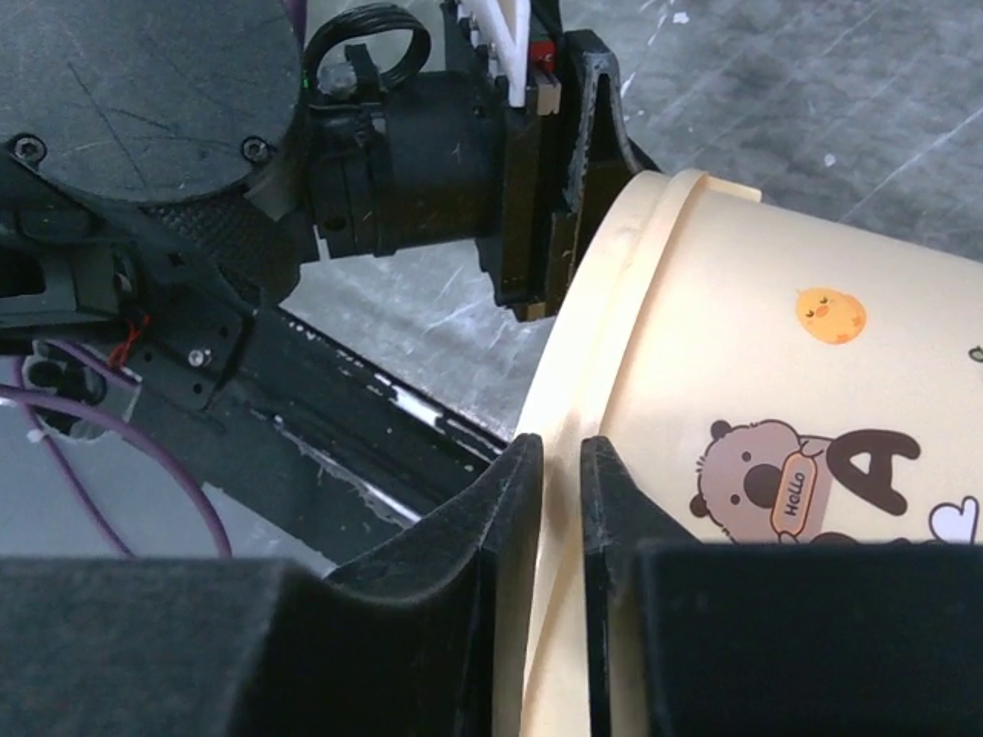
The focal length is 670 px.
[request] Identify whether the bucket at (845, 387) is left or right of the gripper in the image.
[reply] right
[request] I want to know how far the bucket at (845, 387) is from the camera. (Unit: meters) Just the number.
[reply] 0.139
